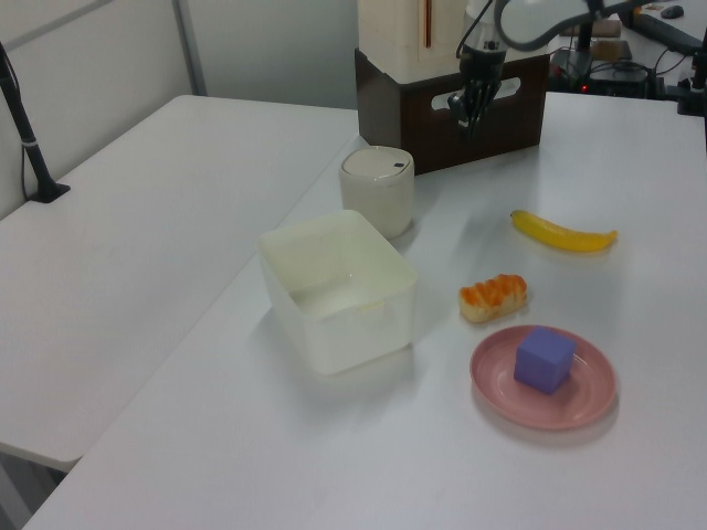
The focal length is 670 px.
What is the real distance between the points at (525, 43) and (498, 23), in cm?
5.0
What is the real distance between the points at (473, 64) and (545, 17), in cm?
21.0
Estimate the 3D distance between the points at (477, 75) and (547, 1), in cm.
22.8
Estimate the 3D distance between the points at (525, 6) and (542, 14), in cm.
2.8
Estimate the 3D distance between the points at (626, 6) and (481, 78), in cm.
29.7
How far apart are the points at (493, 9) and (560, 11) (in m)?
0.16
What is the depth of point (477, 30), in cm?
110.6
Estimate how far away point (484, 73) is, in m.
1.16
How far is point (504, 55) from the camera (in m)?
1.15
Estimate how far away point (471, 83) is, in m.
1.18
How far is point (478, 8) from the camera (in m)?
1.09
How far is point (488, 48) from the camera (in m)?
1.12
